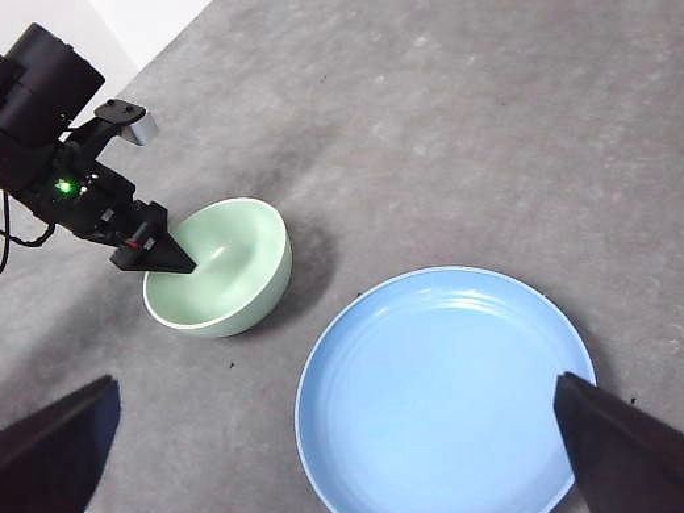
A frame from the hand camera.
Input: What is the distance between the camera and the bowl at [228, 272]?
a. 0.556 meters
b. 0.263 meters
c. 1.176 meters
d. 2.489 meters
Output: a
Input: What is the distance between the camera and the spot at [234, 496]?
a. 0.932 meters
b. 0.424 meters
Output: b
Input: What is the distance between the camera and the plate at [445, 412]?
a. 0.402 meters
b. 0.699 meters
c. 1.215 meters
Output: a
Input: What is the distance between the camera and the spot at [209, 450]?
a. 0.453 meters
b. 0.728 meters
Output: a
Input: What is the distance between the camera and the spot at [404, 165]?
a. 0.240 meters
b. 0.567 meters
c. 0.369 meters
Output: b
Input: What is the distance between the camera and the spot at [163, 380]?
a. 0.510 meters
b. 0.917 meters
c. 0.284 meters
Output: a
